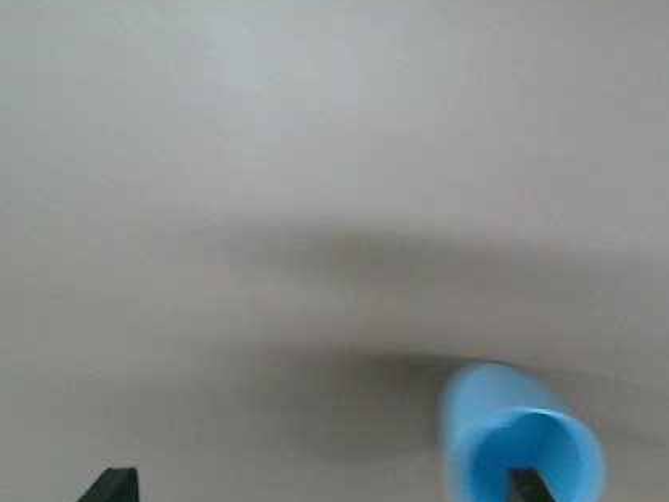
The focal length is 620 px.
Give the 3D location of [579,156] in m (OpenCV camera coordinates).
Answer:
(0.155, -0.060, 0.383)

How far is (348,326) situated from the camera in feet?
1.356

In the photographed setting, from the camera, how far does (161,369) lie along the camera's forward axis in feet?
1.396

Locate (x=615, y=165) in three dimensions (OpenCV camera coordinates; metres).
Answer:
(0.177, -0.054, 0.383)

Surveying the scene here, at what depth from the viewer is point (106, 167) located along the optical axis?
399 mm

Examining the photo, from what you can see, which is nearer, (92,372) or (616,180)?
(616,180)

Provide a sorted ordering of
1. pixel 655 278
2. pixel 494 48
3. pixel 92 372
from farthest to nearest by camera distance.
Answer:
pixel 92 372 > pixel 655 278 > pixel 494 48

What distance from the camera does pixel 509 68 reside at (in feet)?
1.230

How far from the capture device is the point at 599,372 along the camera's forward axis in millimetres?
412

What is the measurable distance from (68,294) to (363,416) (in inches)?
8.40

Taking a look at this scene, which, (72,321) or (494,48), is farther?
(72,321)

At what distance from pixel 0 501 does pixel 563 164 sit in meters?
0.452

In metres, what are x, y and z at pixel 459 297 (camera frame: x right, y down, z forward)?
(0.082, 0.031, 0.406)

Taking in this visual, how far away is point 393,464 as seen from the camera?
43.2cm

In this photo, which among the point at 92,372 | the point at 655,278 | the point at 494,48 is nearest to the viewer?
the point at 494,48

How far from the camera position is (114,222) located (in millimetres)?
407

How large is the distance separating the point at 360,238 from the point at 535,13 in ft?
0.570

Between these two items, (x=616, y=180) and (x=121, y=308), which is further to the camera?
(x=121, y=308)

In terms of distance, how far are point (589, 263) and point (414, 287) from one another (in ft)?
0.377

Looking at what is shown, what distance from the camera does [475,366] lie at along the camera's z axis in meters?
0.414

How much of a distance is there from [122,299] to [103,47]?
16.0 cm

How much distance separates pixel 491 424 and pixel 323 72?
0.228 metres

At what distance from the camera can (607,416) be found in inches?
16.46
